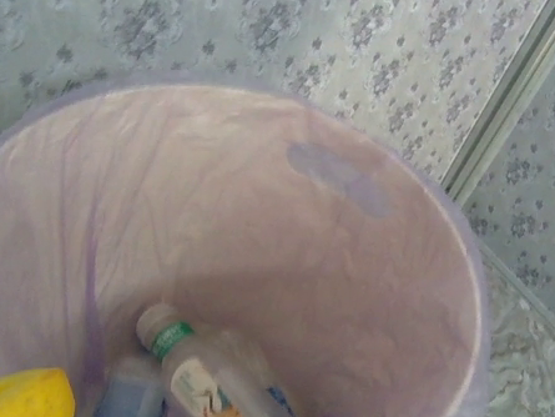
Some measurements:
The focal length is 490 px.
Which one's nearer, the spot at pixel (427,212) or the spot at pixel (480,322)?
spot at pixel (480,322)
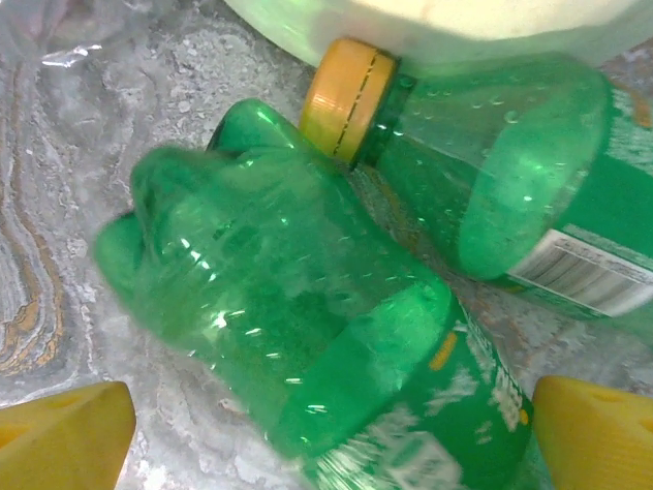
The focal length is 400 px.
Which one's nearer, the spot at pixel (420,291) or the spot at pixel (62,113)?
spot at pixel (420,291)
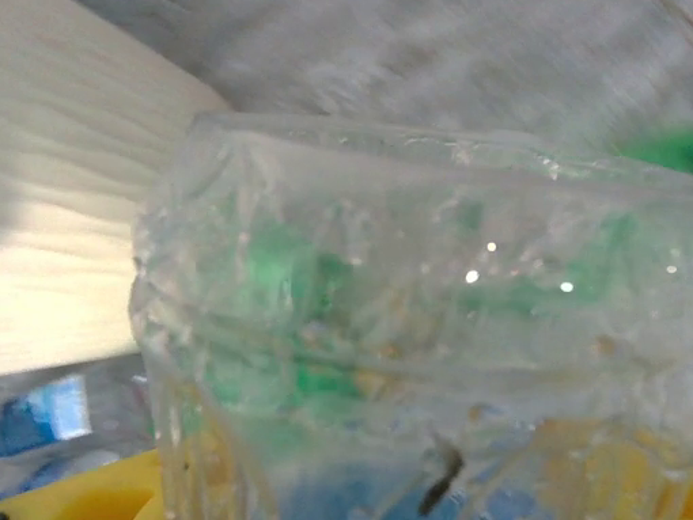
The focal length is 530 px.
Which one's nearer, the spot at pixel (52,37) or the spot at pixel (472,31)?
spot at pixel (52,37)
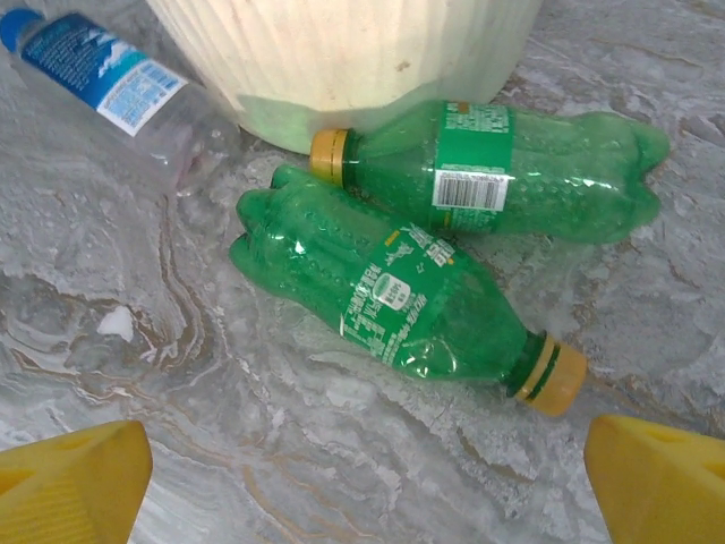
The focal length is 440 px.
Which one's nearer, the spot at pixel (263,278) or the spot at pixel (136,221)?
spot at pixel (263,278)
